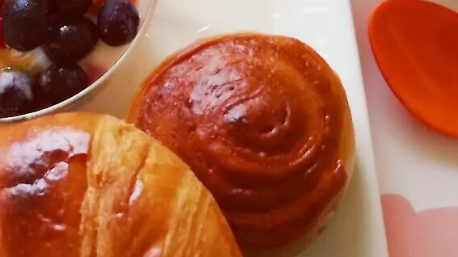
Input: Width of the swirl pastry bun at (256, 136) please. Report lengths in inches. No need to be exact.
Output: 3 inches
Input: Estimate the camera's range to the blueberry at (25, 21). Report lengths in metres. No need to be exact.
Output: 0.40 metres
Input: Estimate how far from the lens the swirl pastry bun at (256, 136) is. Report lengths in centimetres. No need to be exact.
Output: 38 centimetres
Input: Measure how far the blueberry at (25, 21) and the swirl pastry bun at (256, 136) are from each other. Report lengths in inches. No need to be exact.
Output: 3 inches
